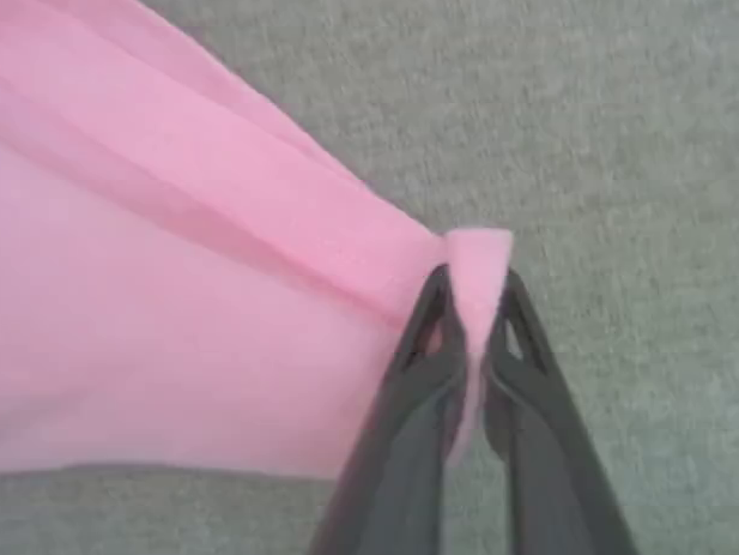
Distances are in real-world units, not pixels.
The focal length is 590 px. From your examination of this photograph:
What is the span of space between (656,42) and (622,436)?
0.072 m

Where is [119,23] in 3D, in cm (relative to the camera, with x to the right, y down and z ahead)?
(-4.7, -4.8, 11.5)

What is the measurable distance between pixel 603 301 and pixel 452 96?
0.047 meters

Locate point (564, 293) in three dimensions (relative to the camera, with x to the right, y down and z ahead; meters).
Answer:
(0.036, 0.003, 0.107)

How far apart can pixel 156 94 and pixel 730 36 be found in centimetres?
10.8

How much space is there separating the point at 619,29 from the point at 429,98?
0.037 metres

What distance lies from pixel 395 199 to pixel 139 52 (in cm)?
5.7

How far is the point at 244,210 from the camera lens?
0.382ft

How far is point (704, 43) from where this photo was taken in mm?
96

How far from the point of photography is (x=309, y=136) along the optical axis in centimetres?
11.2

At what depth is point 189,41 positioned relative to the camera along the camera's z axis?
114 millimetres

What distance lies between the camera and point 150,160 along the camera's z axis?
0.119 meters

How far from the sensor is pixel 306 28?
4.35 inches

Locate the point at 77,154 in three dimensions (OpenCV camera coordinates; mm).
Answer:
(-56, -24, 121)

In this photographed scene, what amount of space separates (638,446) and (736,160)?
5.5cm

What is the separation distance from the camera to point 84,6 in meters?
0.115

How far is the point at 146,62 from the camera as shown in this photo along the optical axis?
116 mm

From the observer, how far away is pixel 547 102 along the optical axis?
0.102 metres
